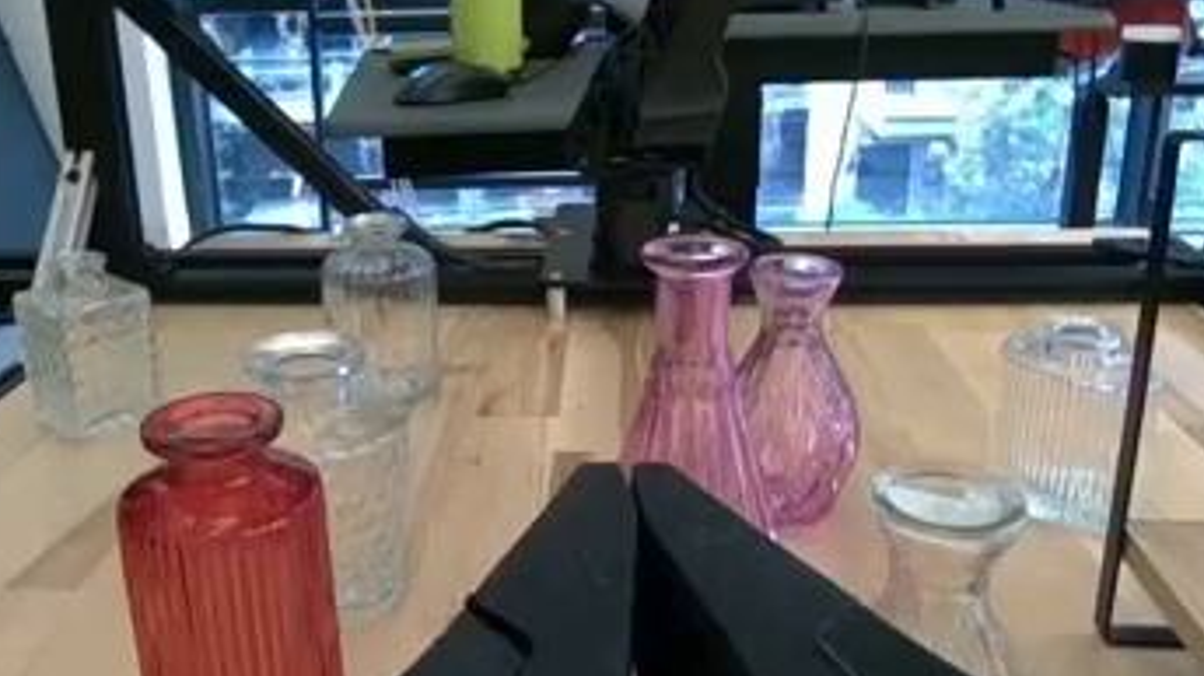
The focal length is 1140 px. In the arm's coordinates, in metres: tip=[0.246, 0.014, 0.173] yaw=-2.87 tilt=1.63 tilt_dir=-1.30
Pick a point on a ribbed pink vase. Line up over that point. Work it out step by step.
Ribbed pink vase: at (687, 432)
Where the gripper would land: below the picture
Gap right in the picture ≈ 0.039 m
Gap up in the picture ≈ 0.257 m
Picture right, in the arm's axes = (cos(yaw), sin(yaw)) = (cos(-2.87), sin(-2.87)) = (-0.963, -0.268)
Picture up, in the arm's axes = (-sin(yaw), cos(yaw)) = (0.268, -0.963)
Move = gap right · picture right + gap up · picture up = 0.039 · (-0.963, -0.268) + 0.257 · (0.268, -0.963) = (0.031, -0.258) m
Goal = tip + move = (0.246, 0.014) + (0.031, -0.258) = (0.277, -0.244) m
Distance to move = √(0.031² + (-0.258)²) = 0.260 m
Lined up before the move (within 0.02 m)? 0.260 ≥ 0.02, so no
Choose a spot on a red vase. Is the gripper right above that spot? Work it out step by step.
Red vase: at (218, 516)
Where the gripper would land: below the picture
Gap right in the picture ≈ -0.088 m
Gap up in the picture ≈ 0.147 m
Picture right, in the arm's axes = (cos(yaw), sin(yaw)) = (cos(-2.87), sin(-2.87)) = (-0.963, -0.268)
Picture up, in the arm's axes = (-sin(yaw), cos(yaw)) = (0.268, -0.963)
Move = gap right · picture right + gap up · picture up = -0.088 · (-0.963, -0.268) + 0.147 · (0.268, -0.963) = (0.124, -0.118) m
Goal = tip + move = (0.246, 0.014) + (0.124, -0.118) = (0.370, -0.104) m
Distance to move = √(0.124² + (-0.118)²) = 0.171 m
Lined up (within 0.02 m)? 0.171 ≥ 0.02, so no
